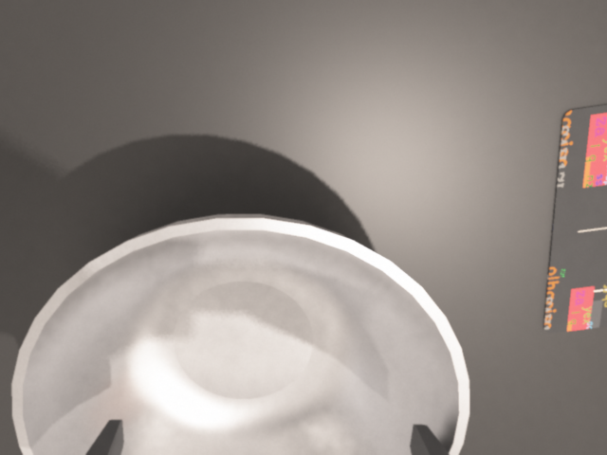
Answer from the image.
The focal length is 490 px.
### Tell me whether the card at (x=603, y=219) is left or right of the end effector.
I'm going with right.

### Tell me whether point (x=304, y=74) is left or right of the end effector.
I'm going with right.

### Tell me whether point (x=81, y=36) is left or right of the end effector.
I'm going with left.

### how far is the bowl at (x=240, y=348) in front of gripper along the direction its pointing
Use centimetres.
Estimated 3.6 centimetres.

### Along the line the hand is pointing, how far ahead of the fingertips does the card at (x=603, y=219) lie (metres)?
Close to 0.036 metres.

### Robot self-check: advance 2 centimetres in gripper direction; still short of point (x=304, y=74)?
yes

